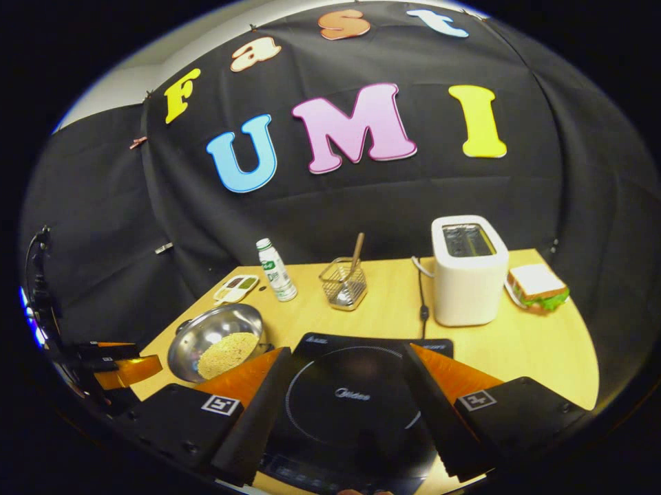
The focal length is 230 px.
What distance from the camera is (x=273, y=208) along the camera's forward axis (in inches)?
34.40

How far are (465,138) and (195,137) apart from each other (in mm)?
1115

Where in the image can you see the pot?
[213,336]

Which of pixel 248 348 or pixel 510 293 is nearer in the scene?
pixel 510 293

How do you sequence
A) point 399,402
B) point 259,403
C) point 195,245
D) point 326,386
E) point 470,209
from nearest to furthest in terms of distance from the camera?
point 259,403 < point 399,402 < point 326,386 < point 470,209 < point 195,245

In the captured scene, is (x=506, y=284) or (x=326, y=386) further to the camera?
(x=506, y=284)

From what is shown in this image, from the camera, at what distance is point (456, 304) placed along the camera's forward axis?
1.079 ft

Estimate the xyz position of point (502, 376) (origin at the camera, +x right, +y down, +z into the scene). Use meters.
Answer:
(0.263, 0.227, 0.204)

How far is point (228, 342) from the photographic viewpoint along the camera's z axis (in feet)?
1.560

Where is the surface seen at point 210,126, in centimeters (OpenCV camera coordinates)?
(-53.5, -60.0, 72.3)

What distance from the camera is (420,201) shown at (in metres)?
0.713

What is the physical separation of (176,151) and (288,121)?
0.630 metres

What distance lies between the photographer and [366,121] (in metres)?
0.634

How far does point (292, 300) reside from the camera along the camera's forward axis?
2.046 ft

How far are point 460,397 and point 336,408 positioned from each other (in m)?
0.251

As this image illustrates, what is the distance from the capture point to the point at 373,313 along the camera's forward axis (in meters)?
0.478

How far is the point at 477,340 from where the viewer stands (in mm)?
297

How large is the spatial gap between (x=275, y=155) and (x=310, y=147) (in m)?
0.143
